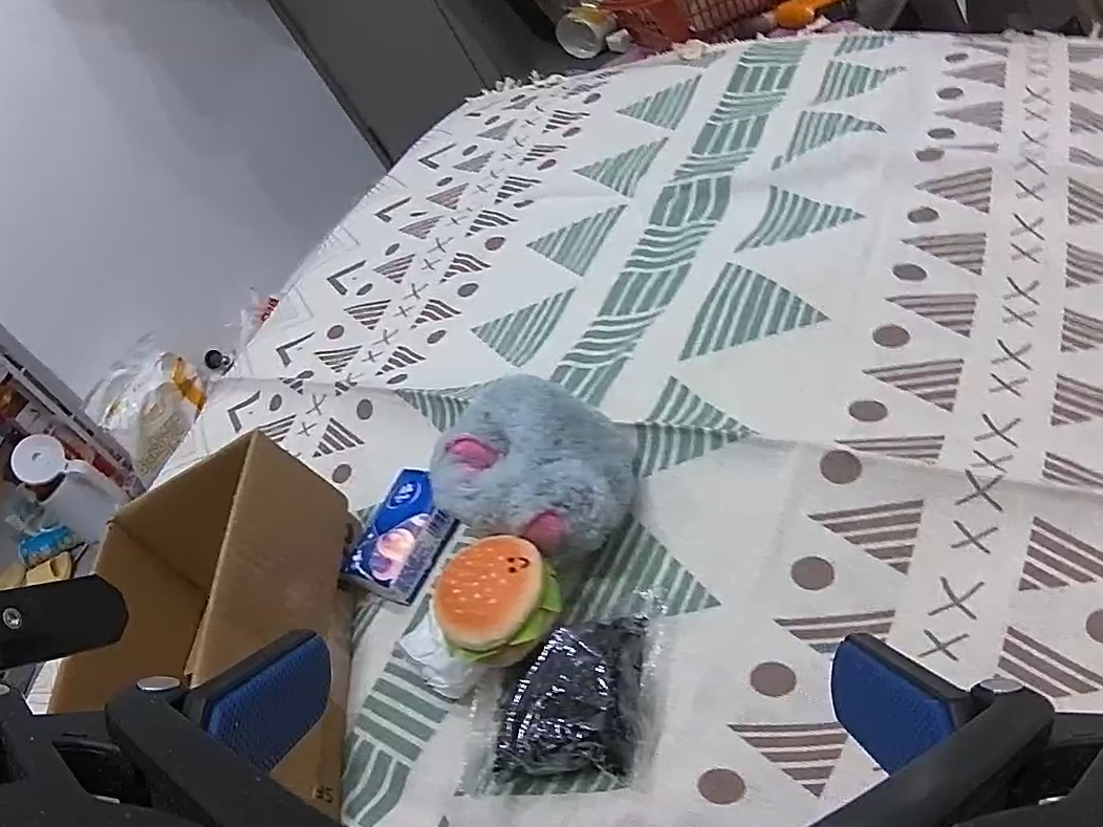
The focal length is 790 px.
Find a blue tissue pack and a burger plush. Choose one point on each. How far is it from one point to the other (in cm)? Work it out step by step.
Blue tissue pack: at (401, 540), depth ≈ 40.2 cm
Burger plush: at (494, 591), depth ≈ 29.8 cm
Difference in the image plane ≈ 6.1 cm
Depth difference = 40.2 - 29.8 = 10.4 cm
Distance = sqrt(difference in the image plane^2 + depth difference^2) = sqrt(6.1^2 + 10.4^2) = 12.1 cm
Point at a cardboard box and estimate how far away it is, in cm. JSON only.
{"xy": [226, 559], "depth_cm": 33.8}
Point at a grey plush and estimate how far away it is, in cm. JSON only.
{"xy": [530, 463], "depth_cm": 32.8}
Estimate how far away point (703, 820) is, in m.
0.258
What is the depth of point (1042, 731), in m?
0.075
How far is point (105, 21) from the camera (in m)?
1.185
